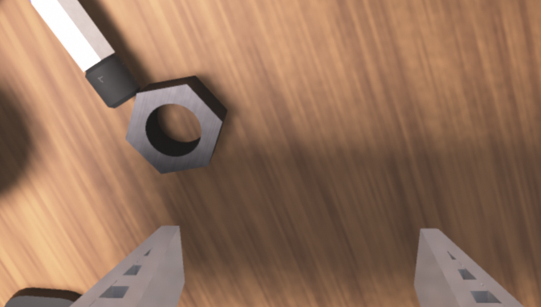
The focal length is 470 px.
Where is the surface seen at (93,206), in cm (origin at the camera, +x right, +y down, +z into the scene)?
(-4.6, 1.4, 12.5)

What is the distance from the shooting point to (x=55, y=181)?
122 millimetres

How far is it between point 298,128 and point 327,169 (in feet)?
0.043

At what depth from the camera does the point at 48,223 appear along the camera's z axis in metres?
0.127

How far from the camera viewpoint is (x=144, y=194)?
0.123 metres

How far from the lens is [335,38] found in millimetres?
107

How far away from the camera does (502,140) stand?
11.4 cm

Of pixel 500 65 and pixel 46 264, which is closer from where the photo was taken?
pixel 500 65

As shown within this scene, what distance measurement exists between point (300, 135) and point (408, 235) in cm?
4.0

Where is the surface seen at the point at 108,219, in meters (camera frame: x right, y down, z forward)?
(-0.042, 0.017, 0.126)

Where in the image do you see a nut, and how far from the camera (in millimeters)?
(163, 145), 112 millimeters

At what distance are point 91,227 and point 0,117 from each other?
0.035 metres

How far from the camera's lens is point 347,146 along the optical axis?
0.381ft

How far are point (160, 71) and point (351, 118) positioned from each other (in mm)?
47

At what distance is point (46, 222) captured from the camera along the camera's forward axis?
4.99 inches

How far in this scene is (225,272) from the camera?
5.13 inches
